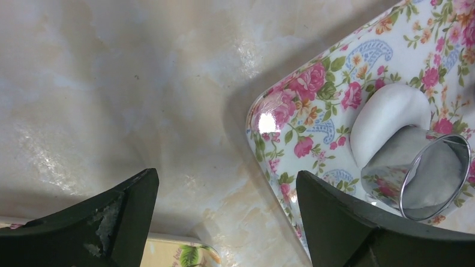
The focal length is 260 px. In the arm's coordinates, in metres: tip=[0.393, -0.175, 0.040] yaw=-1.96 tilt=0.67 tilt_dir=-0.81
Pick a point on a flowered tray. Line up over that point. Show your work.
Flowered tray: at (412, 48)
Going straight down, the gripper lands at: (214, 165)
Offset right in the picture ≈ 0.153 m
Offset up in the picture ≈ 0.077 m
Picture right, in the arm's axes = (cos(yaw), sin(yaw)) = (cos(-1.96), sin(-1.96)) = (-0.379, -0.925)
Picture up, in the arm's axes = (-sin(yaw), cos(yaw)) = (0.925, -0.379)
Move = offset right * picture right + offset up * picture up = 0.153 * (-0.379, -0.925) + 0.077 * (0.925, -0.379) = (0.013, -0.171) m
New position = tip + move = (0.393, -0.175) + (0.013, -0.171) = (0.406, -0.346) m
Distance to move = sqrt(0.013^2 + (-0.171)^2) = 0.171 m
Lined up before moving (within 0.02 m)? 0.171 >= 0.02, so no
